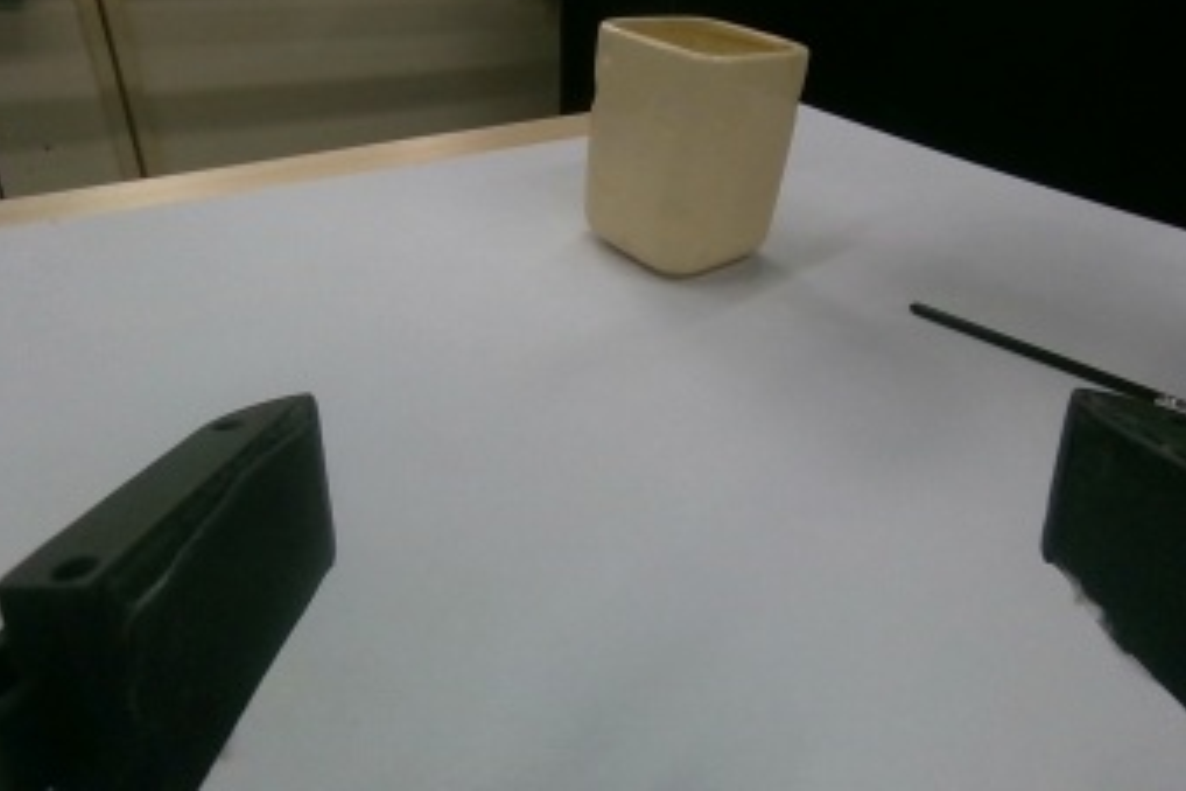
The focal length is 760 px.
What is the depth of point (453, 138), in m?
0.60
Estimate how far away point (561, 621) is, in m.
0.21
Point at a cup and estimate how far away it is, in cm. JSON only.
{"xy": [697, 75], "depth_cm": 33.0}
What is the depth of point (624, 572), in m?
0.23
